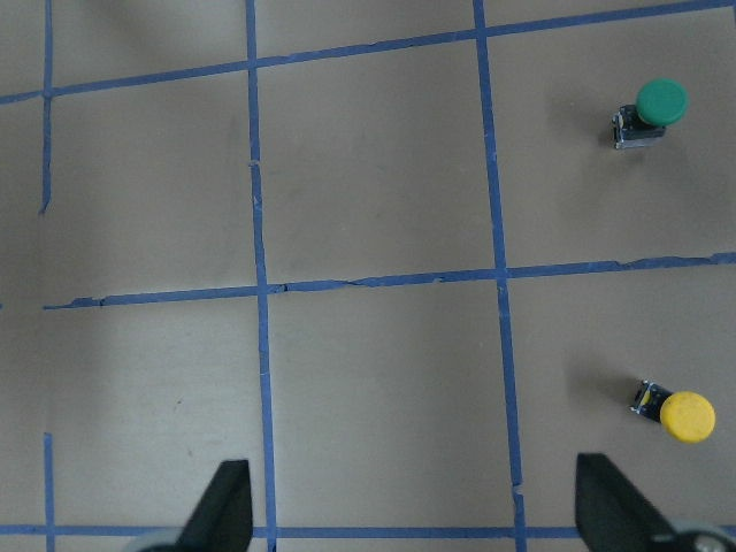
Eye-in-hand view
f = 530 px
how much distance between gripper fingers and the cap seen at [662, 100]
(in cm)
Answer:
39.2
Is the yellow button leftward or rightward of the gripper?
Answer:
right
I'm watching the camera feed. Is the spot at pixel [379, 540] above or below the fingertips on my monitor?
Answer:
below
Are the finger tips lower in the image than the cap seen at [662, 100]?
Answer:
yes
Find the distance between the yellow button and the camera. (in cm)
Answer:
40.3
